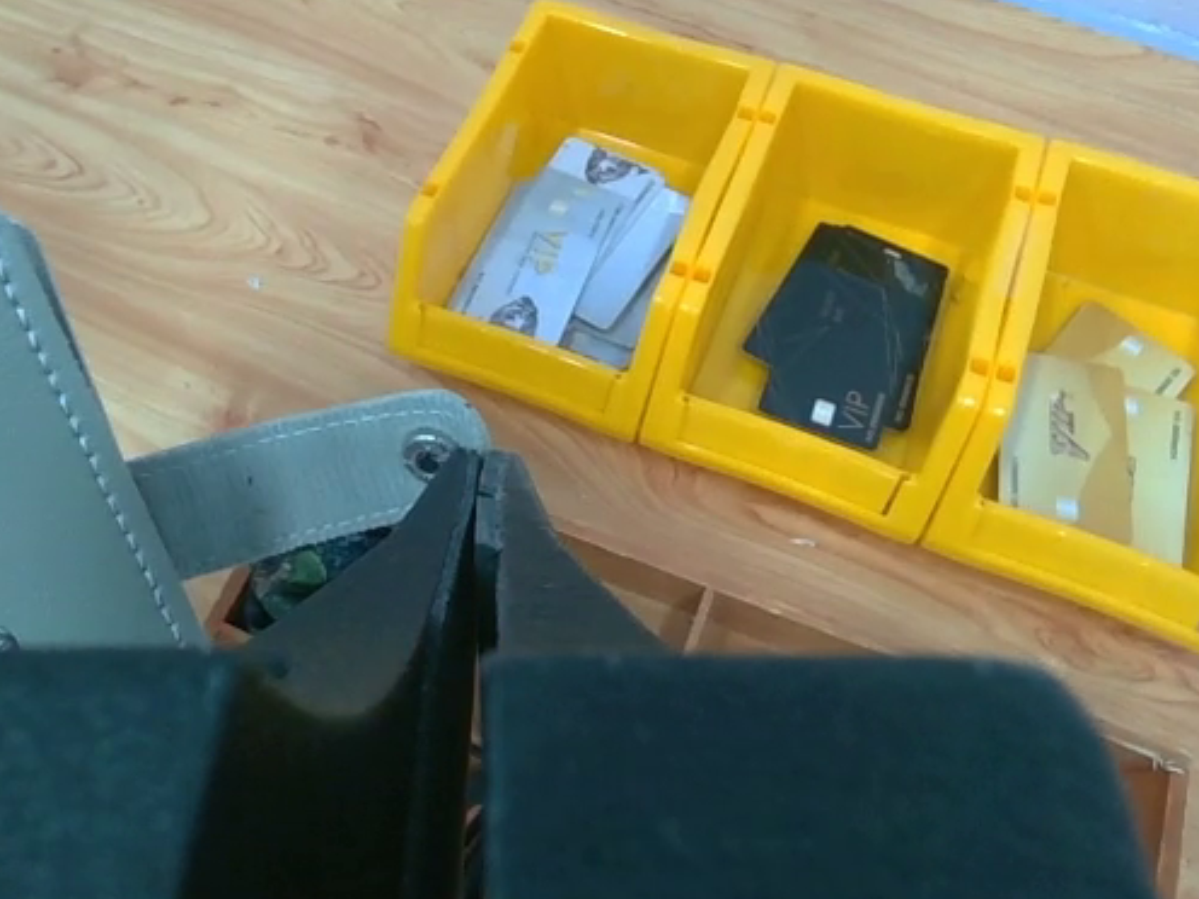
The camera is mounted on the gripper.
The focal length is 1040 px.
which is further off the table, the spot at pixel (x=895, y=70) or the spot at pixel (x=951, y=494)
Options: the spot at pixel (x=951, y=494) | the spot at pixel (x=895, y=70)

the spot at pixel (x=951, y=494)

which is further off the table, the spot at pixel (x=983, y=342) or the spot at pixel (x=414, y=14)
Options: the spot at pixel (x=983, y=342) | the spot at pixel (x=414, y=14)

the spot at pixel (x=983, y=342)

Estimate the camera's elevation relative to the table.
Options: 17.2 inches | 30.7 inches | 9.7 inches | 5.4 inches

17.2 inches

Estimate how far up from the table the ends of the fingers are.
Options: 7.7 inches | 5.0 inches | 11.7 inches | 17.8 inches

11.7 inches

